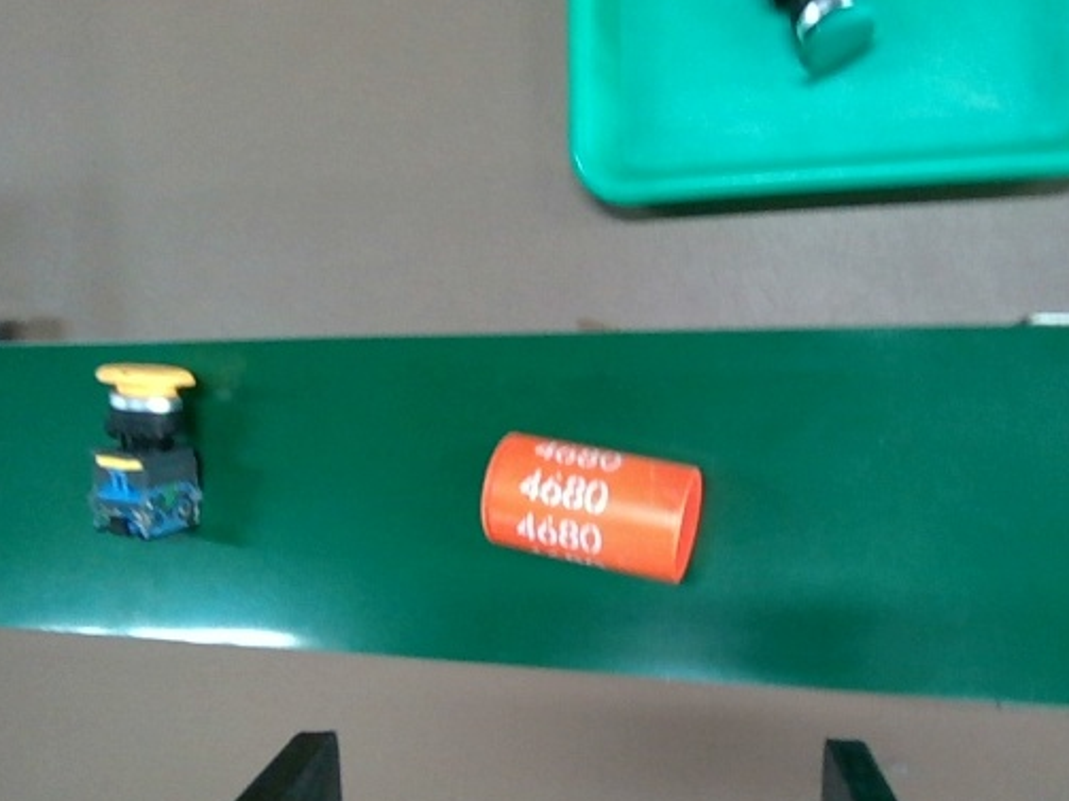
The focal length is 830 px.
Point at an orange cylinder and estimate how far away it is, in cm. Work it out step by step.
Position in the image: (564, 500)
Opposite edges: (485, 484), (696, 527)
Size in pixels = √((696 - 485)² + (527 - 484)²) = 215 px
Actual size ≈ 8.5 cm
Depth = focal length × actual size / size in pixels = 830 × 8.5 / 215 = 32.8 cm
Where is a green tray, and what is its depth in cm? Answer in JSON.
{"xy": [1004, 69], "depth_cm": 37.6}
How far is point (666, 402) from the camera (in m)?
0.346
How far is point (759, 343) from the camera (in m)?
0.336
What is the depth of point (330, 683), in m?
0.470
